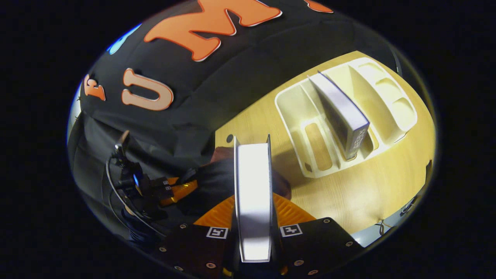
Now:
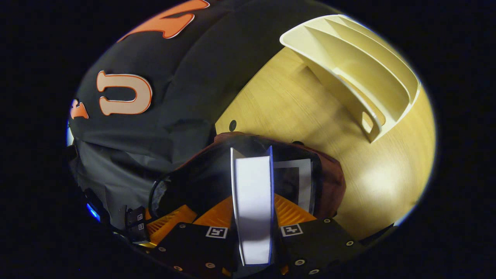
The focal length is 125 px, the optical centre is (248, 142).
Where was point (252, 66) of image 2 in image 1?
[256, 94]
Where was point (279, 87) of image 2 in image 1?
[271, 119]
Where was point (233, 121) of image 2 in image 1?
[230, 135]
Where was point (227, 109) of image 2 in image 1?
[228, 123]
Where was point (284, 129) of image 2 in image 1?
hidden
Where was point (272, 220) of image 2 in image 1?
on the gripper
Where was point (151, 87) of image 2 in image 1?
[173, 96]
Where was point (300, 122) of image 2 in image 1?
[275, 150]
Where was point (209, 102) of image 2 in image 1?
[215, 115]
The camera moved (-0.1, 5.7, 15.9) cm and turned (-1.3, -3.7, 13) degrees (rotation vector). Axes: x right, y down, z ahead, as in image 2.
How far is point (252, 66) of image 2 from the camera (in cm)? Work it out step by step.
Match in image 1: (256, 94)
Lens distortion: too large to triangulate
Depth by eye ≈ 41.5 cm
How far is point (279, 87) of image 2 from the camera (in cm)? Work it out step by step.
Match in image 1: (271, 119)
Lens distortion: too large to triangulate
Depth by eye ≈ 37.7 cm
